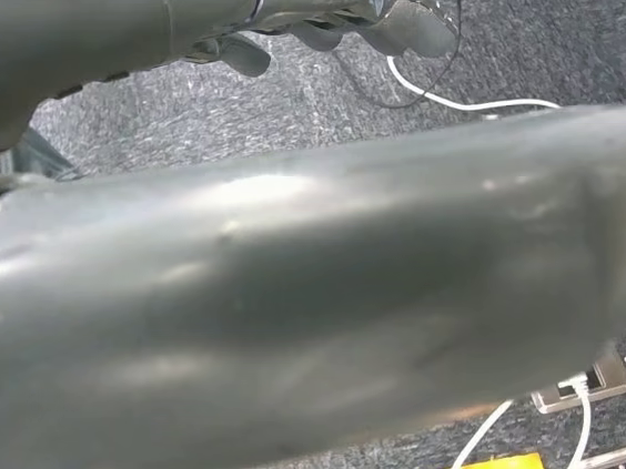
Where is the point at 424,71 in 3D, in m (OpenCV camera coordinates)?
(0.165, -0.241, 0.692)

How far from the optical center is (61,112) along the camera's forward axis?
0.84m

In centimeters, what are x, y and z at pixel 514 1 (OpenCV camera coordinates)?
(30.3, -35.0, 69.3)

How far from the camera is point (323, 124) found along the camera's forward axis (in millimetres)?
711

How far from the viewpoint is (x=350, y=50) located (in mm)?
744

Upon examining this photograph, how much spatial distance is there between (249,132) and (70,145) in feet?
1.02

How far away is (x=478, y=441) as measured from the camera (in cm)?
52.5

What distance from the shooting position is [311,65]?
752mm

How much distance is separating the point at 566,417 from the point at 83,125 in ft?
2.70

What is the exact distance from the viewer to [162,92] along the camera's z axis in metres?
0.80

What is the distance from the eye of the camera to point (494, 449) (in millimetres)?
518

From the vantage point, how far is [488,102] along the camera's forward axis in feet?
2.13

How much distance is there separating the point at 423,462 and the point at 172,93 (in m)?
0.66

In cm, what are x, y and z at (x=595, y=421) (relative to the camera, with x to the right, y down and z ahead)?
(30.4, 20.2, 50.0)

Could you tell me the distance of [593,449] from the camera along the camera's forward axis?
19.37 inches
